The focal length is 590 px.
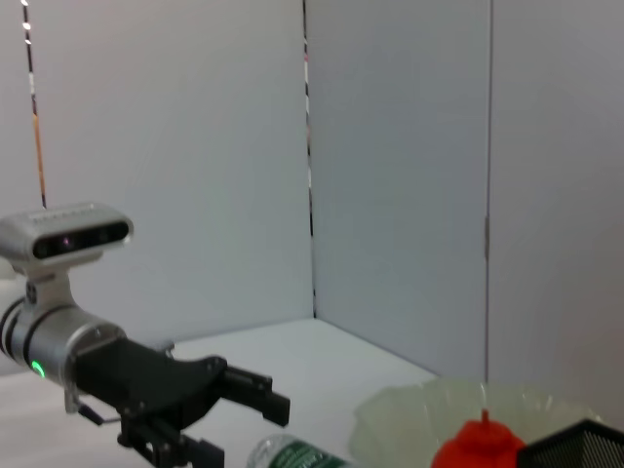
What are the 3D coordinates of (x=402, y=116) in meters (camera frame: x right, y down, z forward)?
(0.107, -0.153, 0.761)

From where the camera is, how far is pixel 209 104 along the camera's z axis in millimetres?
905

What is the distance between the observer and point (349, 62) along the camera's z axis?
855 mm

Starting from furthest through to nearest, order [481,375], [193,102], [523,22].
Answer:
[193,102], [481,375], [523,22]

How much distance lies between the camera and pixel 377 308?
863mm

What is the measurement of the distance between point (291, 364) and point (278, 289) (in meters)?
0.212

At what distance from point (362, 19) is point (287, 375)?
1.618 ft

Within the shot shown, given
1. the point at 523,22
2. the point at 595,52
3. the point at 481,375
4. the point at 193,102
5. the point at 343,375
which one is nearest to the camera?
the point at 595,52

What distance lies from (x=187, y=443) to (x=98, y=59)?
2.068 ft

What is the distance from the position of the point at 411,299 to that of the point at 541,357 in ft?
0.698

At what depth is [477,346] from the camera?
0.688 m

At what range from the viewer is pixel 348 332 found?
940mm

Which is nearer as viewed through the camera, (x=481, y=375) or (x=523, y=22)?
(x=523, y=22)

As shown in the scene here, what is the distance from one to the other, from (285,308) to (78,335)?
1.955ft

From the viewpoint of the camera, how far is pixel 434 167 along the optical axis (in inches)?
28.24

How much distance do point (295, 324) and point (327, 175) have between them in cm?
25.5

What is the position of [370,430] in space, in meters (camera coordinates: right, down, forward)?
(0.046, 0.170, 0.517)

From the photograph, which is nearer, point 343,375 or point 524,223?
point 524,223

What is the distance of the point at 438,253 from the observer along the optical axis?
72.9cm

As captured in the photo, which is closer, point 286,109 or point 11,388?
point 11,388

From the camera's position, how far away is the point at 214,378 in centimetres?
41.3

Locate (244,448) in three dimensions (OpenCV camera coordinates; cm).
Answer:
(-7.4, 21.1, 58.9)

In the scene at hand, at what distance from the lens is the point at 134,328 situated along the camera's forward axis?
0.893 meters
